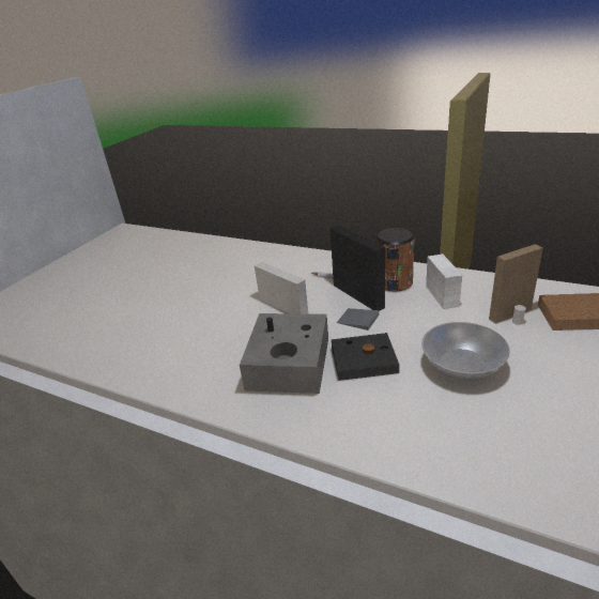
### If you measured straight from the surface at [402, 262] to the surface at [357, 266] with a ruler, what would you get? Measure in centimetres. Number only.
9

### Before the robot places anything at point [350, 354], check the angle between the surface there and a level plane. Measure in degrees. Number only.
0

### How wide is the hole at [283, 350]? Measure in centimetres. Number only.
4

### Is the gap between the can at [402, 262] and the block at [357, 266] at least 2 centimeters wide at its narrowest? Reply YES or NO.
YES

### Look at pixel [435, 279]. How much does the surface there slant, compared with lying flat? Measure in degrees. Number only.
90

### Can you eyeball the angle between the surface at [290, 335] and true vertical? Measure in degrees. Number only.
90

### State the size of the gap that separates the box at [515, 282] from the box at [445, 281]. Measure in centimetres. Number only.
6

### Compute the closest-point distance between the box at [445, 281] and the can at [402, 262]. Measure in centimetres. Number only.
3

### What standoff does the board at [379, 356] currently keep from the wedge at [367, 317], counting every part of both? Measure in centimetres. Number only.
4

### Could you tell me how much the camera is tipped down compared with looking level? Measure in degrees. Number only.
32

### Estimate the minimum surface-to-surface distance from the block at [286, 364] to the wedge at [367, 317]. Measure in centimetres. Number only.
5

